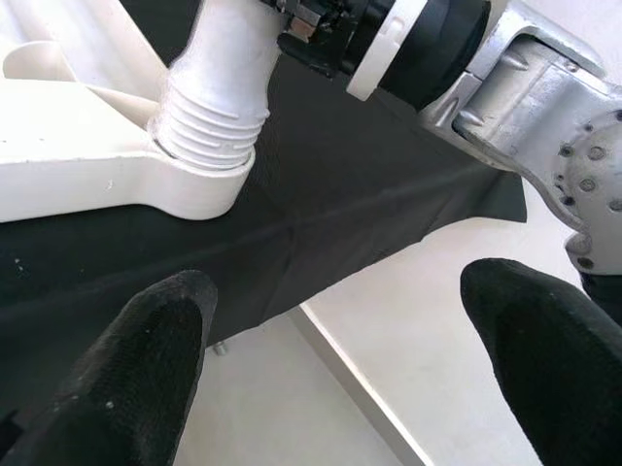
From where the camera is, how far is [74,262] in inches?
8.14

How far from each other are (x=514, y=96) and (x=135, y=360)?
158 millimetres

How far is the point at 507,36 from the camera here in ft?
0.470

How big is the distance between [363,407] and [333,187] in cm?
73.6

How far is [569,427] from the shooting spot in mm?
64

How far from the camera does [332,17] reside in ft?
0.490

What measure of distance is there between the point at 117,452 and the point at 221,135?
183 millimetres

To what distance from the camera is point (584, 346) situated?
2.54 inches

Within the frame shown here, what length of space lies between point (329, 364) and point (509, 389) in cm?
92.1

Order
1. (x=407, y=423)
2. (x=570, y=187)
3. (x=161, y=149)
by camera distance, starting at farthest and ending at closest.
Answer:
1. (x=407, y=423)
2. (x=161, y=149)
3. (x=570, y=187)

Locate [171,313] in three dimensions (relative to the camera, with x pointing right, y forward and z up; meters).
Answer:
(-0.028, 0.076, -0.016)

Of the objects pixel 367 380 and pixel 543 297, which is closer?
pixel 543 297

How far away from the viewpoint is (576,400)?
0.209ft

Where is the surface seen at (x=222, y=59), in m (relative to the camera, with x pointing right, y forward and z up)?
(-0.045, 0.191, 0.084)

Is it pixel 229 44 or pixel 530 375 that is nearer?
pixel 530 375

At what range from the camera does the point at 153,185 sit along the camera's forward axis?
0.766 feet

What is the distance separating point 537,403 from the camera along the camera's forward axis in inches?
2.78

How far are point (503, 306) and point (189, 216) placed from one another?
210 millimetres

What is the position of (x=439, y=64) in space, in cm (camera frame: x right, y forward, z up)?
(4.7, 14.8, 6.3)

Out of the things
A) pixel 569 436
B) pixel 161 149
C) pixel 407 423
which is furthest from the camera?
pixel 407 423

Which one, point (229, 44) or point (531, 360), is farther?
point (229, 44)

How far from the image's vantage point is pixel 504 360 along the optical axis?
0.263 ft

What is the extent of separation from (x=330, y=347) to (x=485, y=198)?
1.648ft
